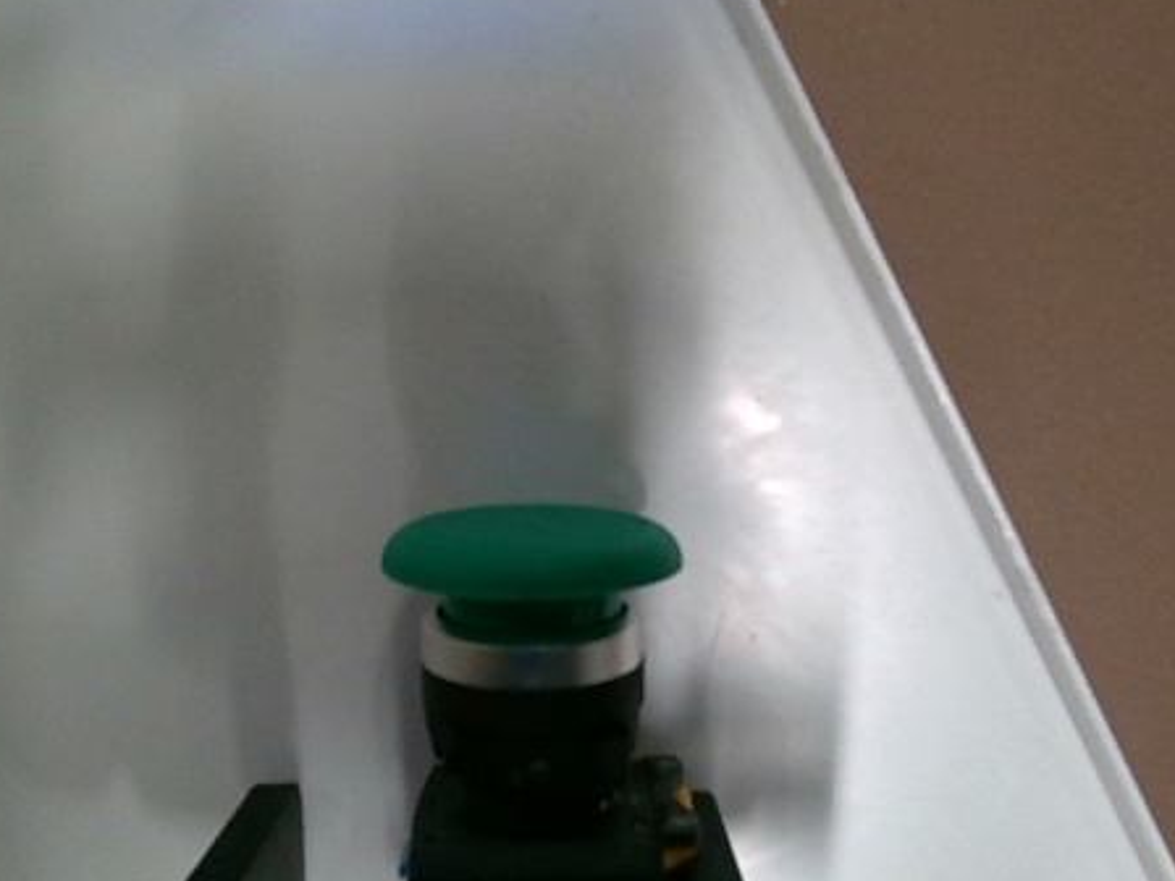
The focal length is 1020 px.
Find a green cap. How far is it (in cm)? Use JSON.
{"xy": [517, 572], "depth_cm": 12.8}
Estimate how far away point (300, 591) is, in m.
0.15
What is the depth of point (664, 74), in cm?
14.5
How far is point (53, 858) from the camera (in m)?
0.16
